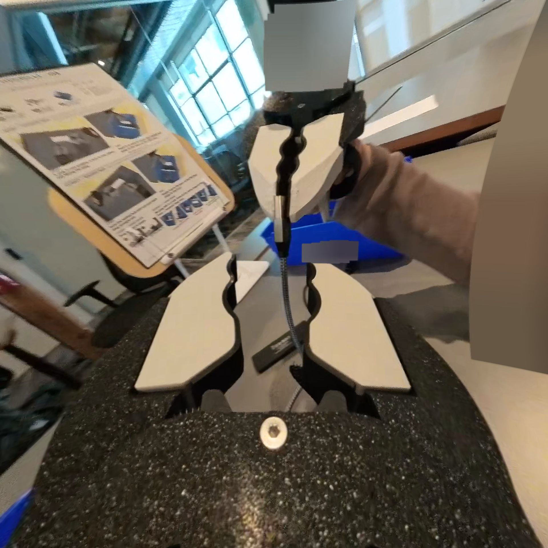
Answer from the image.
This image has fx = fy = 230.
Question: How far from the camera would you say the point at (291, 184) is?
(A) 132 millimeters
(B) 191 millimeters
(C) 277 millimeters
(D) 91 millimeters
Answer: (A) 132 millimeters

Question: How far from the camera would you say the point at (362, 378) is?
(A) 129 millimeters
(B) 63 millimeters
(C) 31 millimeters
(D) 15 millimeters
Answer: (B) 63 millimeters

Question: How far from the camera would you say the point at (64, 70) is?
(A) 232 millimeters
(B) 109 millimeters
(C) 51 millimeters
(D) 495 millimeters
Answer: (D) 495 millimeters

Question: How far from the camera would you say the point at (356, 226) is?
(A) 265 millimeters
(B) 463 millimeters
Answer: (A) 265 millimeters

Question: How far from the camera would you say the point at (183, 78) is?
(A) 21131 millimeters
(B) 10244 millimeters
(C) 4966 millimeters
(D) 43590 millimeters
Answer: (C) 4966 millimeters

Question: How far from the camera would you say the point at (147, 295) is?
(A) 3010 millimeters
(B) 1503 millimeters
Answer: (B) 1503 millimeters

